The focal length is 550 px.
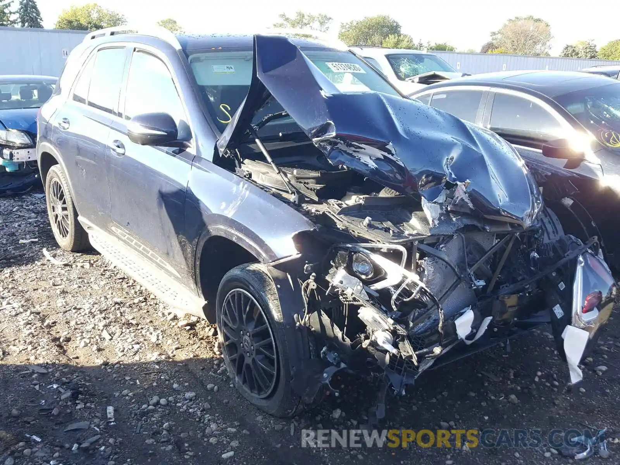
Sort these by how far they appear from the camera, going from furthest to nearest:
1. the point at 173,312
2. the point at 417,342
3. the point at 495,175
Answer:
the point at 173,312, the point at 495,175, the point at 417,342

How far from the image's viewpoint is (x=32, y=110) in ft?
27.0

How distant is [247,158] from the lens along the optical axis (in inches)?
137

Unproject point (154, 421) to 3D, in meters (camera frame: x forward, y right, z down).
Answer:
(3.12, -0.88, 1.07)

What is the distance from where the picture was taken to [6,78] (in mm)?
8992

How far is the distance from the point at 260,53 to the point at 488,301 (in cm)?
187

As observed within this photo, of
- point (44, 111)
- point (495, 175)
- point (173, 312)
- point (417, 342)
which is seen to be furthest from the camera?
point (44, 111)

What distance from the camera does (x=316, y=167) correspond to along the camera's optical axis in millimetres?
3453

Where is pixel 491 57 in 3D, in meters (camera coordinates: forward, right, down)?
(29.48, 9.71, -9.36)

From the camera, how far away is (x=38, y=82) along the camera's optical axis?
364 inches

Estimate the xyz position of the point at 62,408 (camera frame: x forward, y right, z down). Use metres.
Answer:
(3.20, -1.44, 1.02)

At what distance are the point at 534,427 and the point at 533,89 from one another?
3.60 metres

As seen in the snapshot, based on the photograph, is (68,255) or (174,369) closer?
(174,369)

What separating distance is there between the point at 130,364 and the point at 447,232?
2.28 meters

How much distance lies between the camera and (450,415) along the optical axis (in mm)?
3186

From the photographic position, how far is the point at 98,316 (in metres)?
4.34

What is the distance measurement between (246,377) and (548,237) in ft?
6.62

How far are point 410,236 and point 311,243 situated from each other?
1.65ft

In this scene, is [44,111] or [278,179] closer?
[278,179]

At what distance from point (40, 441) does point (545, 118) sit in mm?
4849

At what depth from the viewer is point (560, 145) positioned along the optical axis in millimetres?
4520

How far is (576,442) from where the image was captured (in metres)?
2.98

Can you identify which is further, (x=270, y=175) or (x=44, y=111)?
(x=44, y=111)
